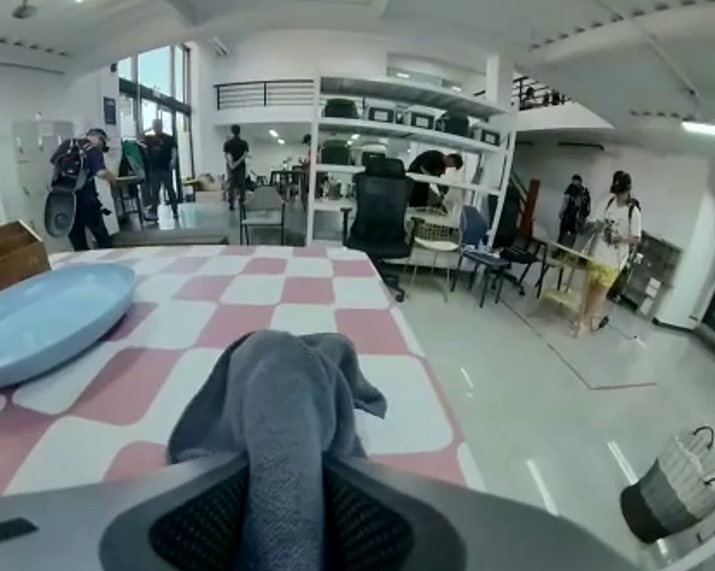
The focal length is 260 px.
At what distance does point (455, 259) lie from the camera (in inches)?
107.76

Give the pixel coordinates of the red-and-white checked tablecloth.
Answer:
(182,375)

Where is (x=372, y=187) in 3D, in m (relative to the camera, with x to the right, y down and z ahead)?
(0.146, -0.864, 2.307)

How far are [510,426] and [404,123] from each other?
2572 millimetres

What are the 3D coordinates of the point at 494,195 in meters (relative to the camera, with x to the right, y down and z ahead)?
(1.602, -1.047, 2.970)

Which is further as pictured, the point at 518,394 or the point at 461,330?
the point at 461,330

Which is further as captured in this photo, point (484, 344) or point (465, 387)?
point (484, 344)

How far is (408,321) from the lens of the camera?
80.00 inches

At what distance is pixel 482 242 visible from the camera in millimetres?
2787

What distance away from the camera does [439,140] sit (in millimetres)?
2598

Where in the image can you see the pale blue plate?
(35,323)

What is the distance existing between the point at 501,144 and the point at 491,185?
1.828 ft

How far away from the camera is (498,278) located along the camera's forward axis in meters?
3.086

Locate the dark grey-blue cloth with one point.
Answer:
(278, 382)

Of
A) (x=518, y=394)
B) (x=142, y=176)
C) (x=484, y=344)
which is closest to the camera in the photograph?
(x=518, y=394)

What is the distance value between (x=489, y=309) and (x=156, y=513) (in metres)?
2.783

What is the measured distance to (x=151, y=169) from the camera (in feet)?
12.122

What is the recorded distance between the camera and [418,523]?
60 mm

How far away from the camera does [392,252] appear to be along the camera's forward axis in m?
2.038

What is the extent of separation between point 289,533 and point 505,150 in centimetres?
329.3
